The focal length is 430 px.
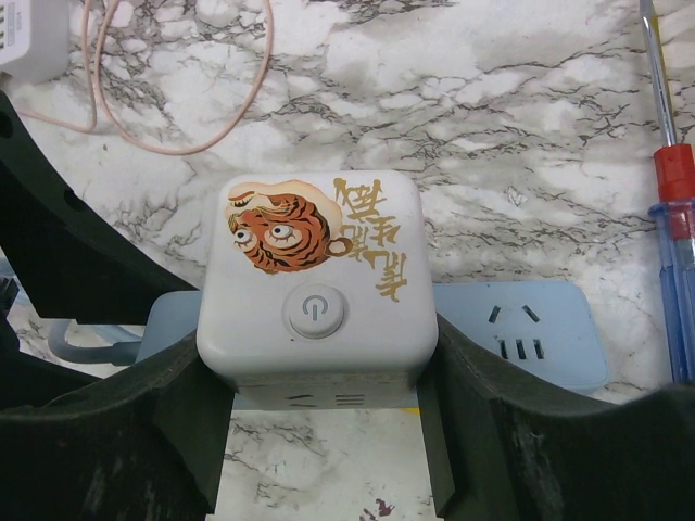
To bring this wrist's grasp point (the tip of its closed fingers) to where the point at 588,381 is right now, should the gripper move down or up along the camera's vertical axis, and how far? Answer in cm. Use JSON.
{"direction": "down", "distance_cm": 1.9}

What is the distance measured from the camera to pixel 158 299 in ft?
0.565

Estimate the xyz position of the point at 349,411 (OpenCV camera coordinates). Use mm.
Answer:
(-1, 85, 245)

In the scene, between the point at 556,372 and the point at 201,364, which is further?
the point at 556,372

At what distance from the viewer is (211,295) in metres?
0.100

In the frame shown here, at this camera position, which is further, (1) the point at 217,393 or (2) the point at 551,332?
(2) the point at 551,332

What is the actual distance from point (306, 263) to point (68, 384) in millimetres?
85

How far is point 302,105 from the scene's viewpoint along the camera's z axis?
0.879 ft

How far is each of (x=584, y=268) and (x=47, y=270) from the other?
0.235 m

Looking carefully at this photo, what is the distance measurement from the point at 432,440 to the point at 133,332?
5.96 inches

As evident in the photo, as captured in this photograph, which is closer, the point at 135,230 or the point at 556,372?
the point at 556,372

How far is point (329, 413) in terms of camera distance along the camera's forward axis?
24.9cm

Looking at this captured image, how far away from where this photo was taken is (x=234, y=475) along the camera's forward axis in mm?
268

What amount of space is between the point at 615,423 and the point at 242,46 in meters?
0.311

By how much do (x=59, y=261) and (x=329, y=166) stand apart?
0.496 feet

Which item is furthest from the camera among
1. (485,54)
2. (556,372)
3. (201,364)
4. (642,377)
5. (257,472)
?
(257,472)

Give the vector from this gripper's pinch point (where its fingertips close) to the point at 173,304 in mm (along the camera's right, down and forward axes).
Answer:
(-65, -3, 21)

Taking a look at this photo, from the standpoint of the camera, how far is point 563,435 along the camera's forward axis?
0.166 feet

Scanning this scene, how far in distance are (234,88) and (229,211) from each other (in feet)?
0.690

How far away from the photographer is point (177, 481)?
0.090m

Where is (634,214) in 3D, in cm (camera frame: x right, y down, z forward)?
(13.6, -2.4, 20.1)

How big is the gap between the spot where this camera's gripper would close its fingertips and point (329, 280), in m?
0.050

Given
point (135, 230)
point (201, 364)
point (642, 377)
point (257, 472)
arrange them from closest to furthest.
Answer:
1. point (201, 364)
2. point (642, 377)
3. point (257, 472)
4. point (135, 230)

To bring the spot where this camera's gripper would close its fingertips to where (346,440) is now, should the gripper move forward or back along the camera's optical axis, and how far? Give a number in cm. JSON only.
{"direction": "forward", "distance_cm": 9.5}

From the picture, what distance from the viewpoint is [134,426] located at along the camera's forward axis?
0.073 meters

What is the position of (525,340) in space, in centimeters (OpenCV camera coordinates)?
(6.0, 2.6, 14.7)

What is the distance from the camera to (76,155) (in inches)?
13.28
